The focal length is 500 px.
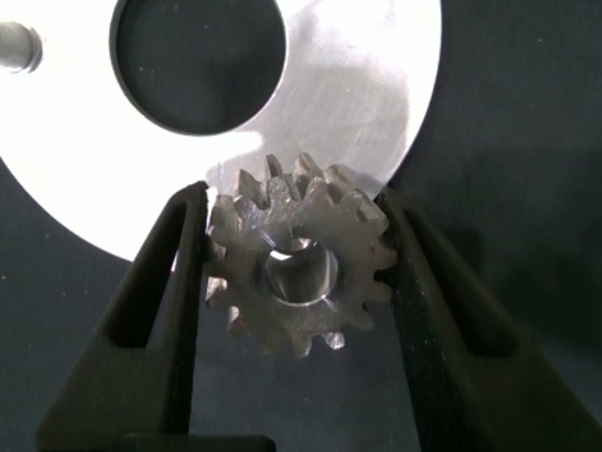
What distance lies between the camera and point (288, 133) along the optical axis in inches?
5.72

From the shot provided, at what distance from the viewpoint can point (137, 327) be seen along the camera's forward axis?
0.084 meters

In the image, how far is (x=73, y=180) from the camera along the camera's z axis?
145 mm

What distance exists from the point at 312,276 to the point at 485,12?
95 mm

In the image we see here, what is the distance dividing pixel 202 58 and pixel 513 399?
11.6cm

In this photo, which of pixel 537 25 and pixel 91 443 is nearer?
pixel 91 443

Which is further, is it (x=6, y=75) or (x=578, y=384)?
(x=578, y=384)

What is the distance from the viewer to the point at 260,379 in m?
0.176

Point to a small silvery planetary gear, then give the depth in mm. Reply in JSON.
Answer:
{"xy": [294, 262], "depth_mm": 117}

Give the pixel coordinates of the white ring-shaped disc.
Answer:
(354, 69)

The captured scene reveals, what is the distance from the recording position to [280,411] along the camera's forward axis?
180 millimetres

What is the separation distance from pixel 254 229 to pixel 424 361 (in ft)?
0.138

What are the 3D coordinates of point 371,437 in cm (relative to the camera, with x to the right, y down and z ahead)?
(2.5, 7.8, 18.6)

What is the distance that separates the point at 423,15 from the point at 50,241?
0.436 feet

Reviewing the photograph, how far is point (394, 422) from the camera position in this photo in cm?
18.5

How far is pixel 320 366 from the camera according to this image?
0.578 feet

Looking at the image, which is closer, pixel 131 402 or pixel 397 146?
pixel 131 402

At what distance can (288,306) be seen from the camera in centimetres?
11.0

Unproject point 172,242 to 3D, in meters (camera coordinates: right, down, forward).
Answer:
(-0.027, 0.003, 0.100)
